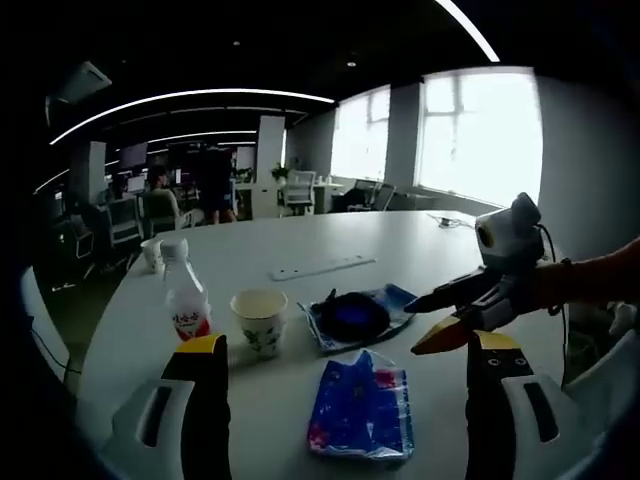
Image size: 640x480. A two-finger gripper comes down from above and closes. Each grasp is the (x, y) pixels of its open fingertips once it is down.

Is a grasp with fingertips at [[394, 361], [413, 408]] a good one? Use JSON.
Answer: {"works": false, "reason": "misses"}

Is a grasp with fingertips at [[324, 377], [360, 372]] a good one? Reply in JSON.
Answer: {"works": false, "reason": "finger_hits_object"}

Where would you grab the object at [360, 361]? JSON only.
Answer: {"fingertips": [[349, 378], [376, 374]]}

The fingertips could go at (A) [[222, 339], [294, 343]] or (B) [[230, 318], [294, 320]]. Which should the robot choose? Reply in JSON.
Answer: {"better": "B", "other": "slips"}

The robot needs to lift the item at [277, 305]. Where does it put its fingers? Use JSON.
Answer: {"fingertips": [[229, 324], [293, 315]]}

